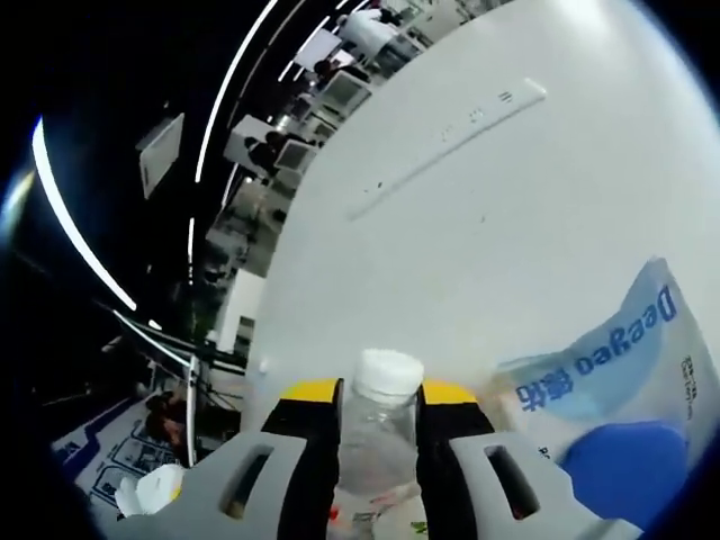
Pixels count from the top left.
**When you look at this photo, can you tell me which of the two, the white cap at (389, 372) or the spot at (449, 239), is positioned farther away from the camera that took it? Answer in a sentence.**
Ranking the white cap at (389, 372) and the spot at (449, 239) by depth, the farther comes out as the spot at (449, 239).

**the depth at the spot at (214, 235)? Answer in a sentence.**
In this image, the depth of the spot at (214, 235) is roughly 161.4 inches.

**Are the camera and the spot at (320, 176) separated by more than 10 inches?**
yes

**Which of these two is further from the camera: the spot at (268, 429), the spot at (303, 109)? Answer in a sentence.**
Comparing the spot at (268, 429) with the spot at (303, 109), the object at greater depth is the spot at (303, 109).

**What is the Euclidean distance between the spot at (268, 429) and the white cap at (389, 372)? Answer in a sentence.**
The 3D distance between the spot at (268, 429) and the white cap at (389, 372) comes to 2.3 inches.

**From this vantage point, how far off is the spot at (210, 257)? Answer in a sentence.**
The distance from the camera to the spot at (210, 257) is 161.0 inches.

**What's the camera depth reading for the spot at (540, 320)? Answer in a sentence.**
The estimated depth of the spot at (540, 320) from the camera is 4.2 inches.

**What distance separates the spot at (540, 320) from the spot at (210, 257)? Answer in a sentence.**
The segment joining the spot at (540, 320) and the spot at (210, 257) has a length of 209.0 inches.

